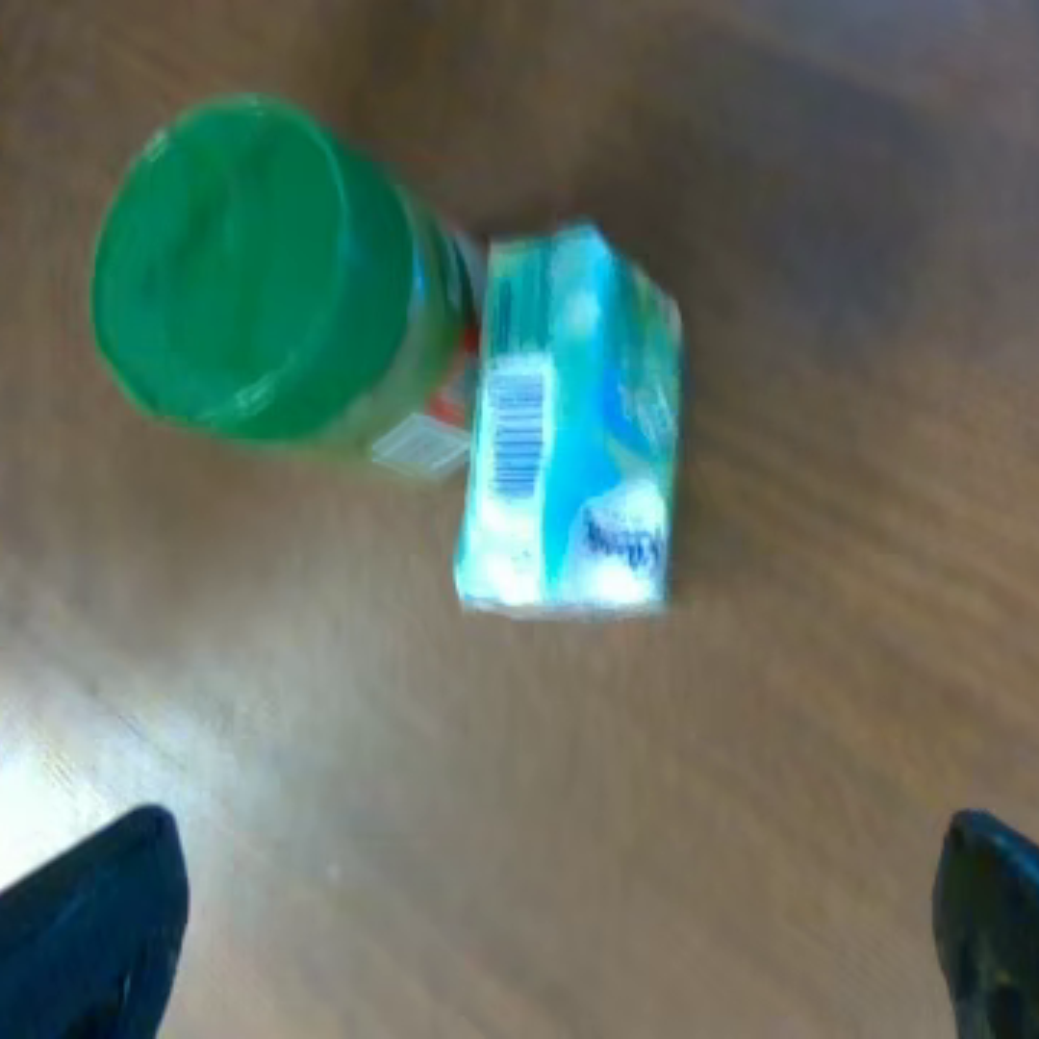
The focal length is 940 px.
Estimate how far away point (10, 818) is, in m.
0.308
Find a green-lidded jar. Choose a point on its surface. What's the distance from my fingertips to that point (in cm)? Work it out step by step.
Where the fingertips would meet: pixel (546, 861), depth ≈ 9.5 cm
Green-lidded jar: pixel (278, 287), depth ≈ 17.6 cm
Forward = object depth - fingertip depth = 17.6 - 9.5 = 8.1 cm
Right of the fingertips ≈ -5.1 cm
Down from the fingertips ≈ -7.8 cm
Total distance = √(forward² + right² + down²) = √(8.1² + (-5.1)² + (-7.8)²) = 12.3 cm
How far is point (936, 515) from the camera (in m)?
0.204
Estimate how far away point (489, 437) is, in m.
0.191
